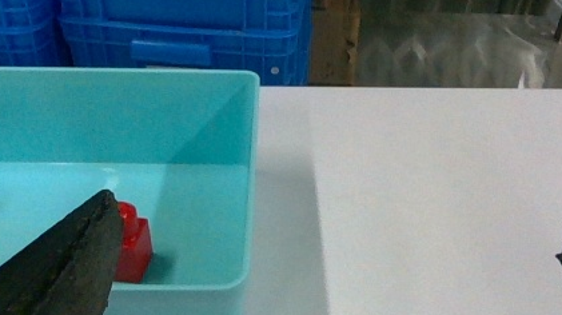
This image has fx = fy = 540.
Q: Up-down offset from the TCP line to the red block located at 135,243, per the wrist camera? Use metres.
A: down 0.207m
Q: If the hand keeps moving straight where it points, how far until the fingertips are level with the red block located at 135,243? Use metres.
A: 0.199m
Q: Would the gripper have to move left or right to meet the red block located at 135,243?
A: left
